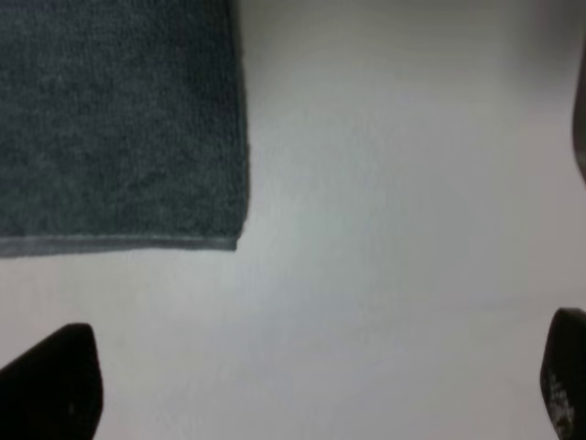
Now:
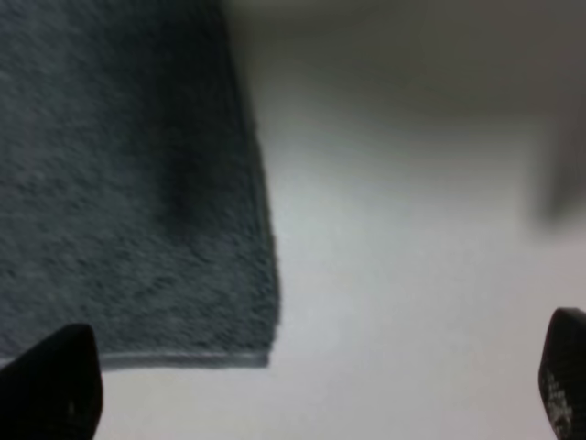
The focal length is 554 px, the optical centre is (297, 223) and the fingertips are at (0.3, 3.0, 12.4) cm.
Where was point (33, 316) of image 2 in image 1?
[39, 201]
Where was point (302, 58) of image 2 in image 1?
out of view
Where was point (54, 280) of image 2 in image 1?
[61, 169]
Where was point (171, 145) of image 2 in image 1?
[173, 61]
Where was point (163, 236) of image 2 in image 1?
[159, 138]
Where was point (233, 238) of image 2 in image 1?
[217, 142]
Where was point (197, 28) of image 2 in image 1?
out of view
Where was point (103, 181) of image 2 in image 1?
[113, 88]
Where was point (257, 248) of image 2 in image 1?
[236, 152]
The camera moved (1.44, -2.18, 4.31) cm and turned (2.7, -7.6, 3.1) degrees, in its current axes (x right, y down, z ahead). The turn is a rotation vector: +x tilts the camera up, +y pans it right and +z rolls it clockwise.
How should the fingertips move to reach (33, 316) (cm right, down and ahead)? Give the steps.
Match in image 1: (39, 201)
Lens distortion: small
Without the rotation = (39, 201) rotated by (-2.7, 7.6, -3.1) degrees = (124, 239)
Disparity in x = 124 - 33 = 91 px
Pixels from centre = 124 - 297 = -173 px
Depth = (focal length * move right - pixels from centre * move ahead) / disparity = (554 * 1.44 - (-173) * 4.31) / 91 = (797.76 - (-745.63)) / 91 = 1543.39 / 91 = 17.0 cm
Right of the camera ≈ -7.9 cm
Down from the camera ≈ 2.8 cm
From the fingertips = (right, down, depth) - fingertips = (-7.9, 2.8, 17.0) - (0.3, 3.0, 12.4) = (-8.2, -0.2, 4.6) cm
If I closed now, would that point be between the fingertips? no
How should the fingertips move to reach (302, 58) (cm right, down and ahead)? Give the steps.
Match in image 1: out of view, so can't triangulate
Depth by eye ≈ 13.9 cm
Right of the camera = (x - centre x) * depth / focal length = (302 - 297) * 13.9 / 554 = 0.1 cm
Down from the camera = (y - centre y) * depth / focal length = (58 - 223) * 13.9 / 554 = -4.1 cm
From the fingertips = (right, down, depth) - fingertips = (0.1, -4.1, 13.9) - (0.3, 3.0, 12.4) = (-0.2, -7.1, 1.5) cm
If I closed now, would that point be between the fingertips? no
